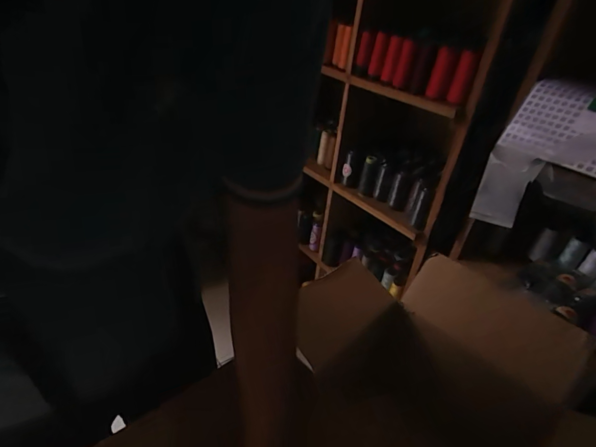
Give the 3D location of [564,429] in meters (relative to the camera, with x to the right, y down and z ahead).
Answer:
(0.392, 0.302, 0.539)

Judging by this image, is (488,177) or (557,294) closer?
(488,177)

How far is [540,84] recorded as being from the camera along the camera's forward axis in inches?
24.80

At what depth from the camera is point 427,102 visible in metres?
0.81

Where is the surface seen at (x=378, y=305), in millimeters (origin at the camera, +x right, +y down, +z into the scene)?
(153, 156, 703)

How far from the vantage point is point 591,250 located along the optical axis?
75.8 centimetres

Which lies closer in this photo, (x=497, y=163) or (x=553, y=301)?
(x=497, y=163)

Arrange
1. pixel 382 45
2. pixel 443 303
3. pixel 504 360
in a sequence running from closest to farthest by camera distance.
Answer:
pixel 504 360 → pixel 443 303 → pixel 382 45

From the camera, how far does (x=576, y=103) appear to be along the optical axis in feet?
1.89

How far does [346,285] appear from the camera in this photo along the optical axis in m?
0.76

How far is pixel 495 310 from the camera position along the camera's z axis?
64.5 centimetres

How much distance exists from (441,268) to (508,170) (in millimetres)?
202

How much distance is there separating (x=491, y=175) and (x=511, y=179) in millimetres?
54

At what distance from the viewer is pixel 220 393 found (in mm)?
406

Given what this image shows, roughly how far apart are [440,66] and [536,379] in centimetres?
60.7

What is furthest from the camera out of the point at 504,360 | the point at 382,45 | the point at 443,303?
the point at 382,45

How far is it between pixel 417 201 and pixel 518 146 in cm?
33.8

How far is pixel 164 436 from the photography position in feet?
1.32

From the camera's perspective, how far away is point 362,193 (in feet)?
3.55

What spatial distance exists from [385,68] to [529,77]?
1.034 feet

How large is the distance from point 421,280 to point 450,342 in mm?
128

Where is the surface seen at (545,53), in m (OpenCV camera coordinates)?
(0.414, -0.284, 0.615)

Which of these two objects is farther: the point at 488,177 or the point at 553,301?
the point at 553,301
